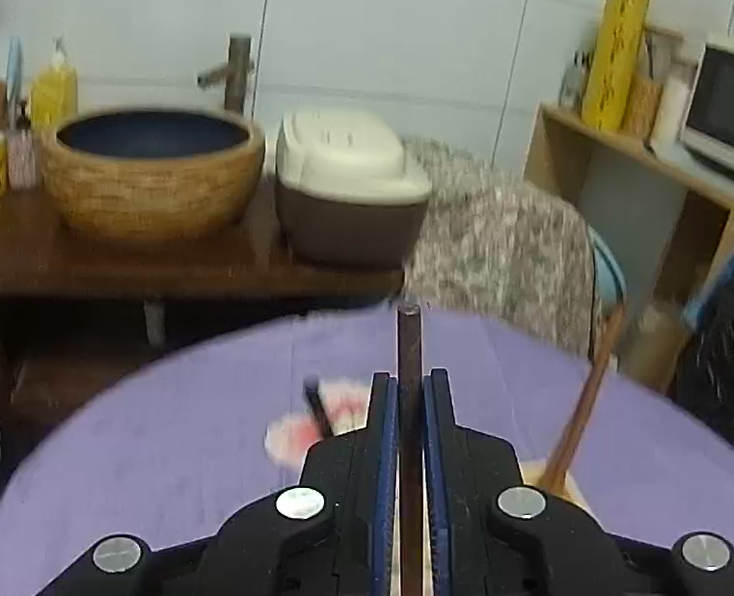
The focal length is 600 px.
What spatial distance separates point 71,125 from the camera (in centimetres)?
90.7

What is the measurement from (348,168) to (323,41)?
512 millimetres

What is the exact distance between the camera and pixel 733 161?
36.94 inches

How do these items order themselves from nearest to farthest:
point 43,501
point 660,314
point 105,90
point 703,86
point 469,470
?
1. point 469,470
2. point 43,501
3. point 703,86
4. point 105,90
5. point 660,314

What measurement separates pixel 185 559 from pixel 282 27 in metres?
1.203

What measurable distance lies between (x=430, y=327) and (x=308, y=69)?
71.4cm

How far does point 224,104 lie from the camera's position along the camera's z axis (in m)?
1.093

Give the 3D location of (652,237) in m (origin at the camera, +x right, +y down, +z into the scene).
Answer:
(0.670, -0.132, 1.276)

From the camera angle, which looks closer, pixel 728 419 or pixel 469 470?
pixel 469 470

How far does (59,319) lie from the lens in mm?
1103

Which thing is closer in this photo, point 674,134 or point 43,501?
point 43,501

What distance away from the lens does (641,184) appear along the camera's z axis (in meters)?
1.301

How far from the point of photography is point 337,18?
3.739 ft

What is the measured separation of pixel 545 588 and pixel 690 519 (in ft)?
1.834

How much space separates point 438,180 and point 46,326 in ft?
2.709

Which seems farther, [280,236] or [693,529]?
[280,236]

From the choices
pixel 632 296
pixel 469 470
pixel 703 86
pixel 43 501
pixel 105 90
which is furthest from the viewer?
pixel 632 296

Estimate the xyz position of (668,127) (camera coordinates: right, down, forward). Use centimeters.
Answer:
(63.7, -35.1, 109.9)

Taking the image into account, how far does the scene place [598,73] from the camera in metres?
1.170

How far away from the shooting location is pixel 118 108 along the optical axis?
1.006 metres

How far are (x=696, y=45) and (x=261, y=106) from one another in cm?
94.0

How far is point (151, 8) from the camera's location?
3.342 ft

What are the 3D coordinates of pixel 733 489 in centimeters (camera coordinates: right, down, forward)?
(39.5, 22.2, 53.8)
